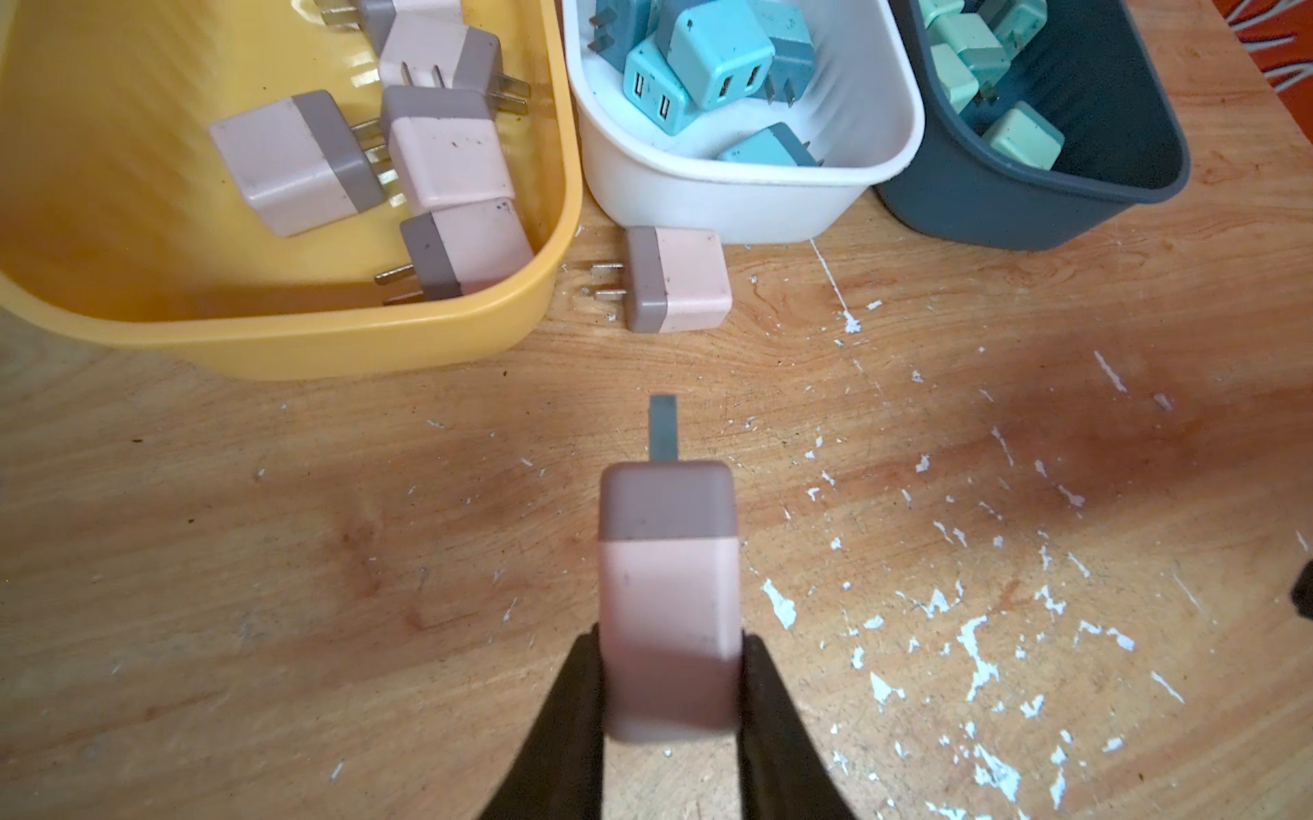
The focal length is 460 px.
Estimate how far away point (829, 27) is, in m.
0.265
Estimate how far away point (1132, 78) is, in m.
0.275
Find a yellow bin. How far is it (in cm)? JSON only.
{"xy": [143, 260], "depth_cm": 16.2}
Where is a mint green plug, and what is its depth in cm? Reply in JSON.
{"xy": [1023, 134], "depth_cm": 28.2}
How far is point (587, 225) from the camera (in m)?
0.232
